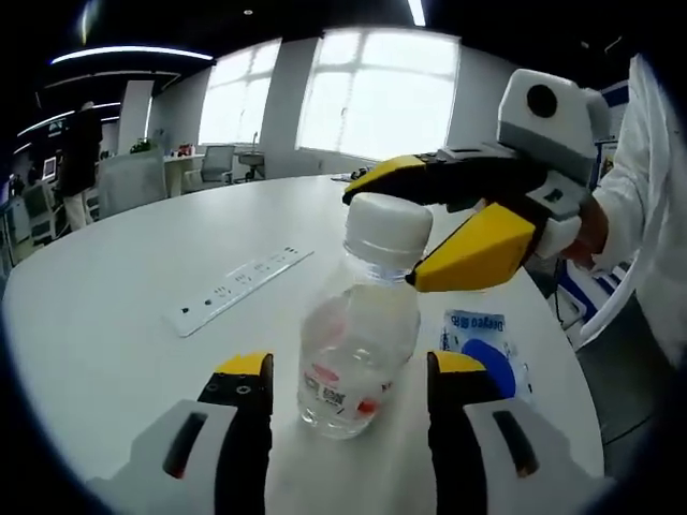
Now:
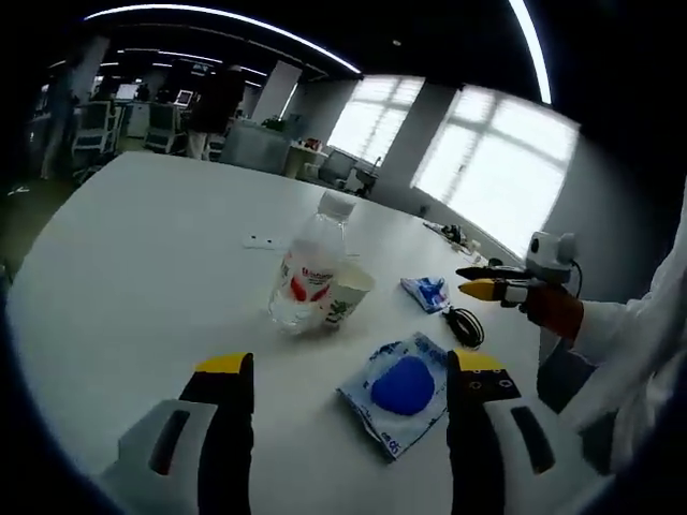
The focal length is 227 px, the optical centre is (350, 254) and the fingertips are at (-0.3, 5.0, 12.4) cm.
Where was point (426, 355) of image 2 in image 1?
[469, 329]
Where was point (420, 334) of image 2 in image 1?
[452, 311]
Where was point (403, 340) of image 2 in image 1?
[440, 326]
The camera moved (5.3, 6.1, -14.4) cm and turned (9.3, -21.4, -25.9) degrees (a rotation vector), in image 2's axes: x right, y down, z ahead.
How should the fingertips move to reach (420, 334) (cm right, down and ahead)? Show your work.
In image 1: (452, 311)
Lens distortion: small
Corrected for the turn = (452, 311) rotated by (-9.3, 21.4, 25.9) degrees = (529, 452)
Parallax in y = 452 - 334 = 118 px
Pixels from centre = 452 - 254 = 198 px
Depth = (focal length * move down - pixels from centre * move ahead) / parallax = (227 * 6.1 - 198 * (-14.4)) / 118 = (1384.7 - (-2851.2)) / 118 = 4235.9 / 118 = 35.9 cm
Right of the camera: about 11.9 cm
Down from the camera: about 13.6 cm
From the fingertips = (right, down, depth) - fingertips = (11.9, 13.6, 35.9) - (-0.3, 5.0, 12.4) = (12.2, 8.6, 23.5) cm
Between the fingers? no
